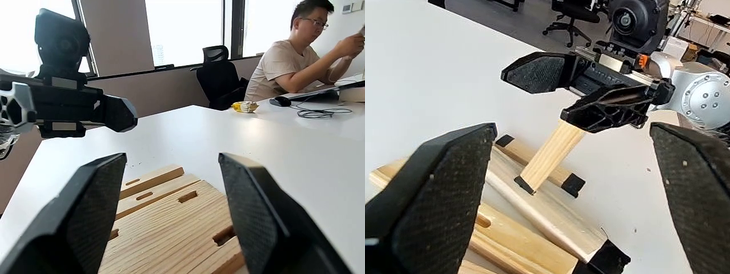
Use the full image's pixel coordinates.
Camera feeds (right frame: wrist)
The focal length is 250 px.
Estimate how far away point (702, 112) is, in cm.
25.1
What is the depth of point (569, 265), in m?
0.228
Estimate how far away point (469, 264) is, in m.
0.199
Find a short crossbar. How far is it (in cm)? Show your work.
Position in the image: (549, 155)
Endpoints: (540, 147), (559, 164)
Apparent size = √((559 − 540)² + (164 − 147)²) = 25 px
Physical size ≈ 2.6 cm
Distance from the camera = focal length × physical size / apparent size = 250 × 2.6 / 25 = 26.0 cm
